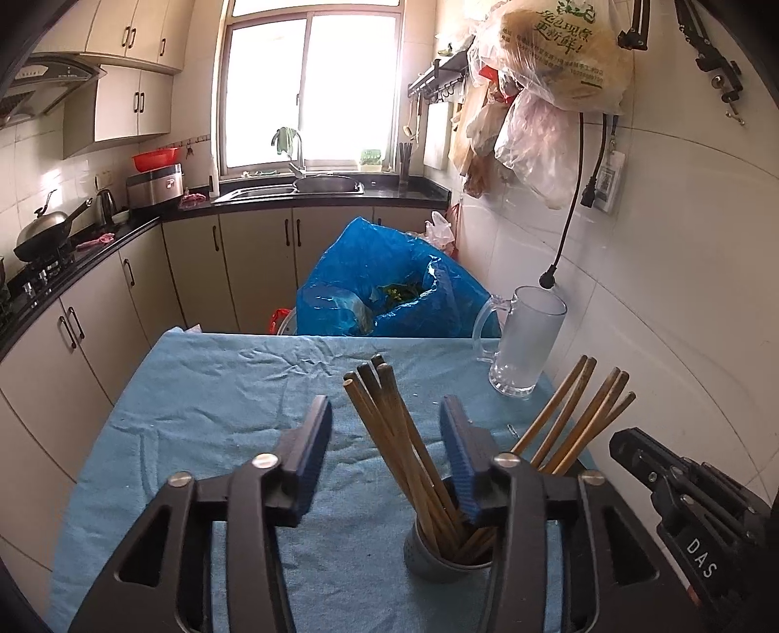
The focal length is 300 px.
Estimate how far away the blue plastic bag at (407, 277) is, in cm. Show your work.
Actual span: about 40.0 cm
Edge pixels: (310, 275), (476, 280)
Apparent span = sqrt((476 - 310)^2 + (280 - 275)^2) = 166 px
Distance = focal length * actual span / apparent span = 300 * 40.0 / 166 = 72.3 cm
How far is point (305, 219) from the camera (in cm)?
127.0
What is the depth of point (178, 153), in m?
1.329
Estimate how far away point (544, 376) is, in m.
0.462
